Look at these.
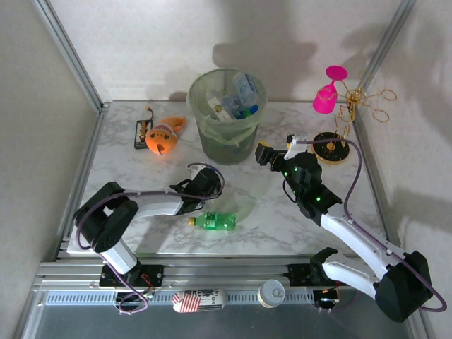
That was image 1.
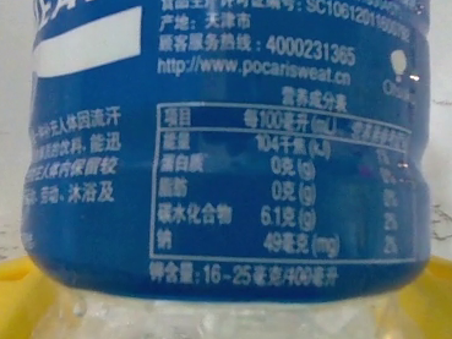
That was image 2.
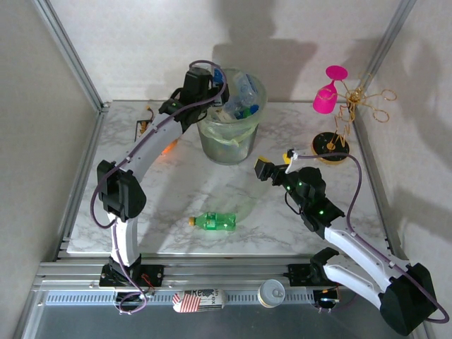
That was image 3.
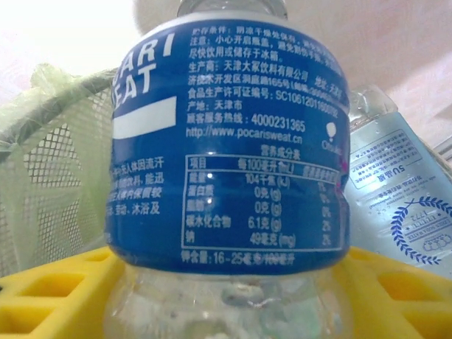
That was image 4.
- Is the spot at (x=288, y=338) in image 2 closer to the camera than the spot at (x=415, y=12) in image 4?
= Yes.
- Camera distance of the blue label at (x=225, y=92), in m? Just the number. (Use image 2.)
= 0.060
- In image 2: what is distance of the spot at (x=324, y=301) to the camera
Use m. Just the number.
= 0.062
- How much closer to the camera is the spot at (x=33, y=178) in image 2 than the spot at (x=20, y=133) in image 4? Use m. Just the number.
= 0.033
